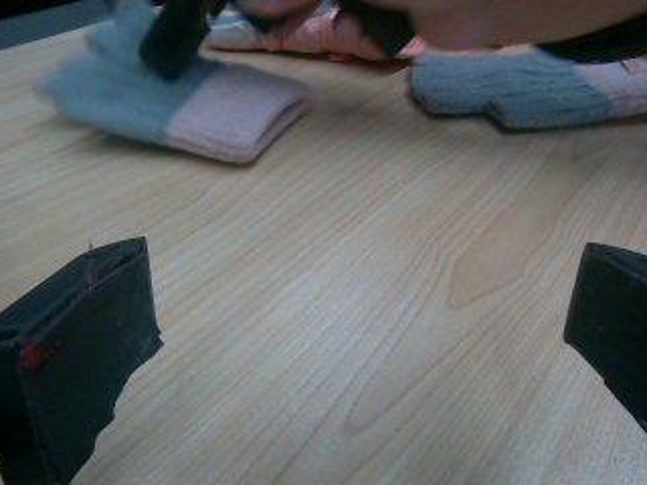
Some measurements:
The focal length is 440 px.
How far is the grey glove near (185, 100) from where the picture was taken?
25.2 cm
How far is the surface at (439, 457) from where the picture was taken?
11.9 cm
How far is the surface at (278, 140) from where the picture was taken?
25.4 cm
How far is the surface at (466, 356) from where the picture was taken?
14.3 cm
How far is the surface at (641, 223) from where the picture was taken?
18.7 cm
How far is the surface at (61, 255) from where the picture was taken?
18.7 cm
